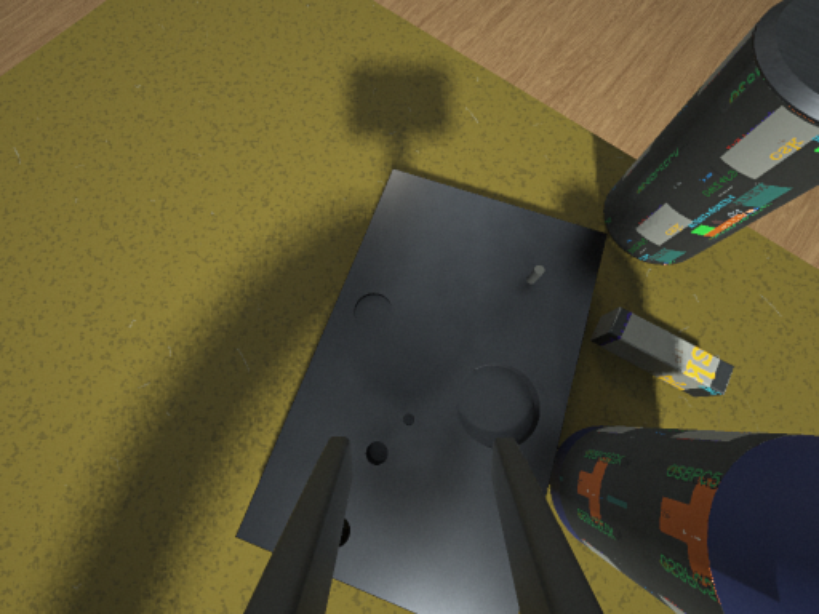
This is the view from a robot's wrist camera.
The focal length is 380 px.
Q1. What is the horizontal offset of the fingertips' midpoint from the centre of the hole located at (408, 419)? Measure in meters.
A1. 0.013 meters.

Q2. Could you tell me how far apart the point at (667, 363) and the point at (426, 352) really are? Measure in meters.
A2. 0.129 meters.

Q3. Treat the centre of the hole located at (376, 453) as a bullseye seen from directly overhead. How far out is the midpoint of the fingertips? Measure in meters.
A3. 0.020 meters.

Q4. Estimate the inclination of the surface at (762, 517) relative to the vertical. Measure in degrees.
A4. 0 degrees.

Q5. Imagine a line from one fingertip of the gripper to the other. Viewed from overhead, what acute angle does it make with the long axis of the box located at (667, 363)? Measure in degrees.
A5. 31 degrees.

